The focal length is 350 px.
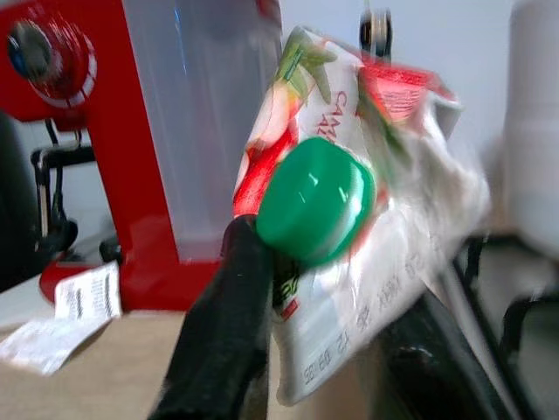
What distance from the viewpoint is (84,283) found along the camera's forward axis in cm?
34.1

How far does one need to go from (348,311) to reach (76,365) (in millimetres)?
264

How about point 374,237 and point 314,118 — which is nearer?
point 374,237

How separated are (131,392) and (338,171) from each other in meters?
0.223

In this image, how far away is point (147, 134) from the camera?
0.283 m

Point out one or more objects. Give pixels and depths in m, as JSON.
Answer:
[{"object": "green screw cap", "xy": [314, 200], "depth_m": 0.072}]

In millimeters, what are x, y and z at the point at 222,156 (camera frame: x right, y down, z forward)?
(-45, -42, 291)

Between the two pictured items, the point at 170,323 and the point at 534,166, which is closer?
the point at 534,166

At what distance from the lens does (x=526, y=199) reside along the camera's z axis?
0.246 meters

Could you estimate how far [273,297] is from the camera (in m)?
0.084

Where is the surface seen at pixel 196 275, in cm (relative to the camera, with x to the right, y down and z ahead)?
(-6.9, 5.8, 30.4)

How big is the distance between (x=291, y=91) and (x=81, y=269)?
0.329m

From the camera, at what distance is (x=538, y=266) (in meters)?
0.299

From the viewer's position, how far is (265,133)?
0.118 m

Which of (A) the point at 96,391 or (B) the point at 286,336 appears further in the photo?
(A) the point at 96,391

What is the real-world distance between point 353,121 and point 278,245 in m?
0.043

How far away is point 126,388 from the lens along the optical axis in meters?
0.228

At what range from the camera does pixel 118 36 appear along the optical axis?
0.268m
